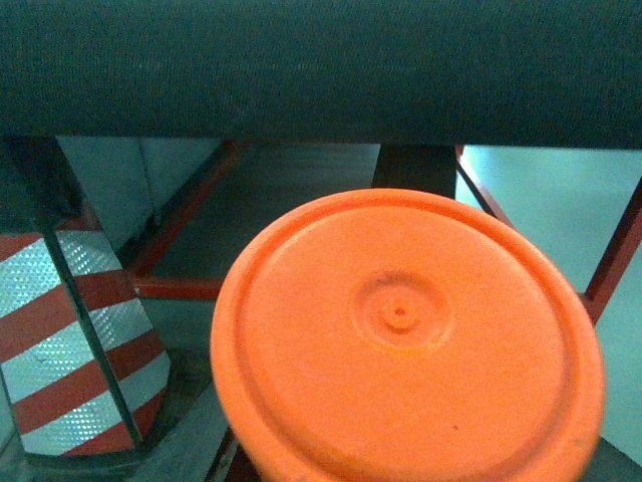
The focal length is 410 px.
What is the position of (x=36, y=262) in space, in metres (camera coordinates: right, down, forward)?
(-0.396, 0.018, 0.545)

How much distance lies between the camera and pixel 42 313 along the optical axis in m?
0.579

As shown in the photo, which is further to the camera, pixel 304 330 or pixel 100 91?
pixel 100 91

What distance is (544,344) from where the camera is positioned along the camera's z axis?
61 mm

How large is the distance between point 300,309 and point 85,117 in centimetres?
19.2

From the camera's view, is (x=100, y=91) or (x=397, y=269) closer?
(x=397, y=269)

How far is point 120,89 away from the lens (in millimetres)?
183

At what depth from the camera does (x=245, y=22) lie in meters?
0.163

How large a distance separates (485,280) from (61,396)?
76.0 cm

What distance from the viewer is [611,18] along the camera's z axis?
0.152m

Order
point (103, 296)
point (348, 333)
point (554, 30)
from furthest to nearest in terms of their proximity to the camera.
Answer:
1. point (103, 296)
2. point (554, 30)
3. point (348, 333)

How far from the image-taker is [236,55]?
6.75 inches

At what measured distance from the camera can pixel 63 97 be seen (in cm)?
18.6

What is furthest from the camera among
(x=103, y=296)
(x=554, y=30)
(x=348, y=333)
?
(x=103, y=296)

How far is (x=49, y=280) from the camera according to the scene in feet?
1.835

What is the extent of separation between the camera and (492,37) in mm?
159

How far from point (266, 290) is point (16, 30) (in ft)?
0.623

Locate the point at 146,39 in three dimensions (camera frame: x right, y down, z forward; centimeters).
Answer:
(-7.7, -8.9, 17.0)

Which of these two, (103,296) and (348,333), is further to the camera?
(103,296)

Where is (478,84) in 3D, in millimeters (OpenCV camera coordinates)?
(64, -70, 170)

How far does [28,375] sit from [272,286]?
741 millimetres

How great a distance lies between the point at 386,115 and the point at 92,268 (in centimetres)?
59.0
